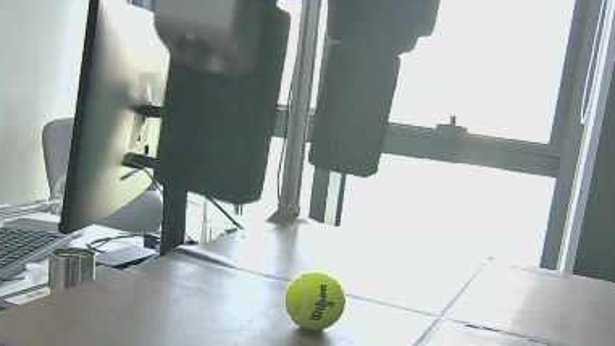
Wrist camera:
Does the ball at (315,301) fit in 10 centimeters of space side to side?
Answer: Yep.
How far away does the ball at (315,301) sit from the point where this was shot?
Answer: 819 millimeters.
